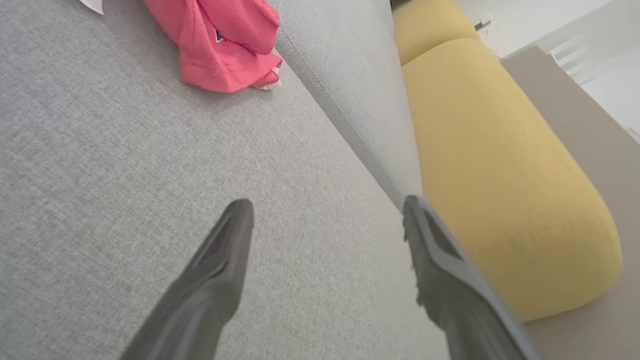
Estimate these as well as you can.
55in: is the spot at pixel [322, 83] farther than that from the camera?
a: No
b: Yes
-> a: No
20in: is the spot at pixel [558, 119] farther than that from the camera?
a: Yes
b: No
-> a: Yes
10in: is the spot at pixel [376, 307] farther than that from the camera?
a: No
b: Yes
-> b: Yes
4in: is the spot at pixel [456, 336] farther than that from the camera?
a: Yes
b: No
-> b: No
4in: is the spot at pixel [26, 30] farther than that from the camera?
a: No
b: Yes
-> b: Yes
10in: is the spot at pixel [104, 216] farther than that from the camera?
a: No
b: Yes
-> a: No
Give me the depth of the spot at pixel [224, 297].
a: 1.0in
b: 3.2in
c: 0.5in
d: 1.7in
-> b: 3.2in
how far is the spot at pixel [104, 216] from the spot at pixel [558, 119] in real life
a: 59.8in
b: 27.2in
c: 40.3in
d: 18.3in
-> a: 59.8in
